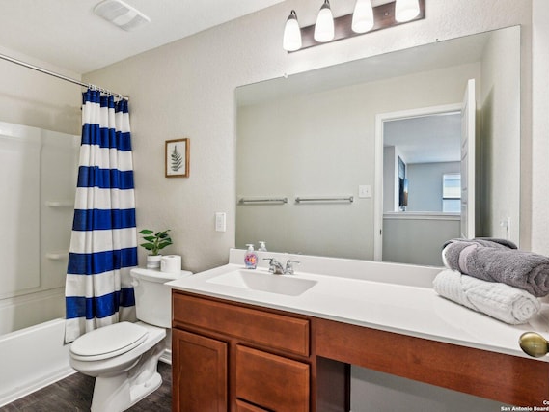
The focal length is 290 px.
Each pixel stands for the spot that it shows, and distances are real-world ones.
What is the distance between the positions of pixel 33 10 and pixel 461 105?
8.15 feet

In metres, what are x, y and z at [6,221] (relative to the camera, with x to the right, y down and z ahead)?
(-2.01, 0.12, 2.20)

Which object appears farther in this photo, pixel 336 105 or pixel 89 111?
pixel 89 111

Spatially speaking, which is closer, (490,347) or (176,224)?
(490,347)

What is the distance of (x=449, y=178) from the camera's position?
132 centimetres

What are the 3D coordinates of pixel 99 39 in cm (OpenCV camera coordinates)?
(-125, -120, 211)

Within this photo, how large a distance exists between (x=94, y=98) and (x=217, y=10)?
3.56 ft

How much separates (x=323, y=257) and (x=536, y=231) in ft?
2.94

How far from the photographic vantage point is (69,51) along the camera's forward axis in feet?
7.52

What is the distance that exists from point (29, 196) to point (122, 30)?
4.83ft

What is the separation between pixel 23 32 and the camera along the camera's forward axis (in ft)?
6.72

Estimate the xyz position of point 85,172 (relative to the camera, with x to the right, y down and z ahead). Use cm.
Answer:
(-131, -23, 203)

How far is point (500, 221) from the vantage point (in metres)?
1.23

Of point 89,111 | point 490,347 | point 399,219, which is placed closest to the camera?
point 490,347

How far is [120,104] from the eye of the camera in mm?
2284

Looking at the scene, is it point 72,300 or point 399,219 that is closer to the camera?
point 399,219

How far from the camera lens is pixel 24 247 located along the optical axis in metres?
2.30

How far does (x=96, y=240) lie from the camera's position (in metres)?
2.05

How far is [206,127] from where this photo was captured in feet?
6.57

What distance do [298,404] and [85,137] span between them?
6.89ft

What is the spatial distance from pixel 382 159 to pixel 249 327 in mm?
1013

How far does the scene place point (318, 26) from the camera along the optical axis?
4.95ft

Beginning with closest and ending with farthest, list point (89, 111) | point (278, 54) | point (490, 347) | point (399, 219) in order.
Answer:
1. point (490, 347)
2. point (399, 219)
3. point (278, 54)
4. point (89, 111)
